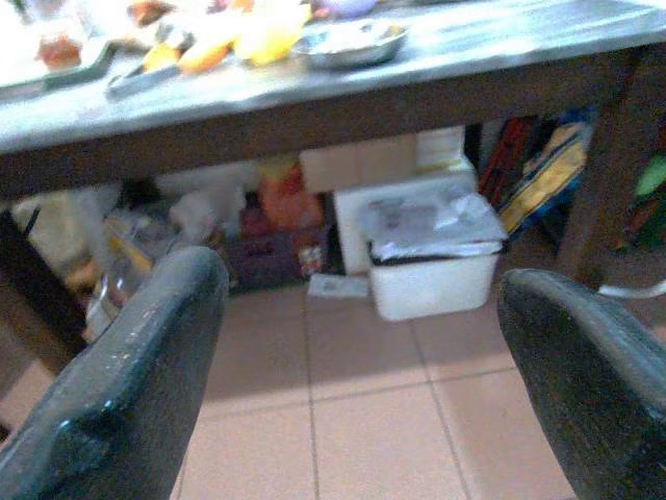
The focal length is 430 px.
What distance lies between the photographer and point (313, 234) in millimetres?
1140

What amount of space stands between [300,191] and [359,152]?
0.18 metres

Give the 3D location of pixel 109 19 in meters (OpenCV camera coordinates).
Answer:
(-0.527, -0.528, 0.973)

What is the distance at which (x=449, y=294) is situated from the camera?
1.00 metres

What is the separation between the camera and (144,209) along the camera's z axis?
3.625 feet

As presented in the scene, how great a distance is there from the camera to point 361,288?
116.2 cm

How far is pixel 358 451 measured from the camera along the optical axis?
834mm

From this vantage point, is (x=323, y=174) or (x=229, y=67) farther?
(x=323, y=174)

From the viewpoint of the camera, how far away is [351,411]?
0.90 metres

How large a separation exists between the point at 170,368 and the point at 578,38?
605 mm

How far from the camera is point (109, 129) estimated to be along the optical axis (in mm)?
503

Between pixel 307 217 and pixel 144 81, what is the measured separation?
0.61m

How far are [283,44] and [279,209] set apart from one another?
0.57 metres

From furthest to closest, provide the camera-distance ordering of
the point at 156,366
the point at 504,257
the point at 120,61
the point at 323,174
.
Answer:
the point at 504,257, the point at 323,174, the point at 120,61, the point at 156,366

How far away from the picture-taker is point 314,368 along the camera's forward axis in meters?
0.99

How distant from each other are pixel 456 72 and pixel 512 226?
666 millimetres

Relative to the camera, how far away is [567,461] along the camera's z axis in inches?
2.95

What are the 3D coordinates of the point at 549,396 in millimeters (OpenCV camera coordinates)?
(41, 29, 81)

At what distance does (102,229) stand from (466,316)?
935 millimetres

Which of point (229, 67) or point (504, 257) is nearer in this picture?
point (229, 67)

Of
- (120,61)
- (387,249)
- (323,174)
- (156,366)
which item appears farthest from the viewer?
(323,174)

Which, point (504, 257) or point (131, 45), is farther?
point (504, 257)

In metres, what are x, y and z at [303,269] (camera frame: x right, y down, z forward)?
(-0.096, 0.062, 1.204)
